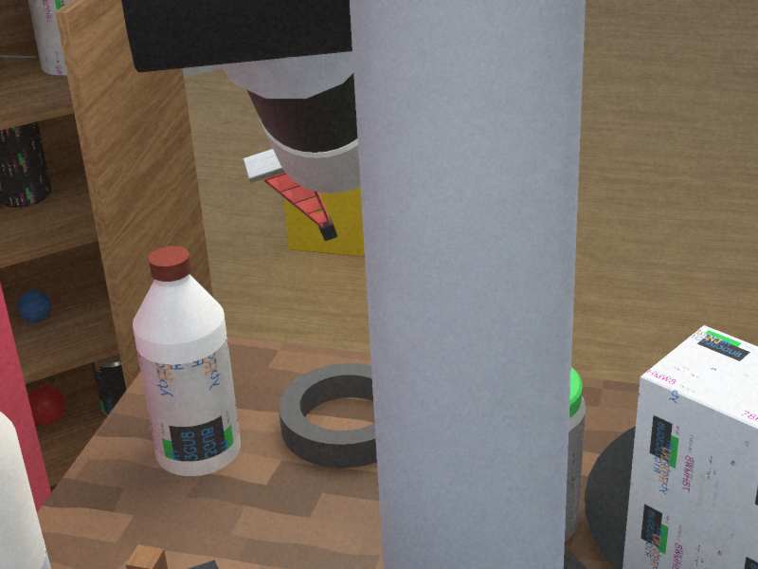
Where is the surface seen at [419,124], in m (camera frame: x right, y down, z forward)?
(0.013, -0.053, 0.391)

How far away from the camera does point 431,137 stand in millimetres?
392

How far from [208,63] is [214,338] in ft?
1.384

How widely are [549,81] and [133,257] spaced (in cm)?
115.8

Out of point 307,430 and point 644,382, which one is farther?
point 307,430

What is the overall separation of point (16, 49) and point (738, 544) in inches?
57.90

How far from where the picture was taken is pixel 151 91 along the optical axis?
1506mm

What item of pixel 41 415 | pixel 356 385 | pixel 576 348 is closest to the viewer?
pixel 356 385

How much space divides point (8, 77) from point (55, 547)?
0.968 meters

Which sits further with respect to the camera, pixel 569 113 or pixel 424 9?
pixel 569 113

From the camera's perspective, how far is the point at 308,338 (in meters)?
2.492

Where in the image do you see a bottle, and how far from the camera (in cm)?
[186, 370], 87.9 cm

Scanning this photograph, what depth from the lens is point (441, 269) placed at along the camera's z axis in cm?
41.6

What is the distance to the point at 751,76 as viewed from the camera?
3.645 metres

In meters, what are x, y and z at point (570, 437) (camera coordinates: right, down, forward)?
(0.130, 0.104, 0.794)

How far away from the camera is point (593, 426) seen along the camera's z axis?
96.4 cm

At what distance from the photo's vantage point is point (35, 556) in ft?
2.050

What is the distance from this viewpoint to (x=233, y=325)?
8.349 feet
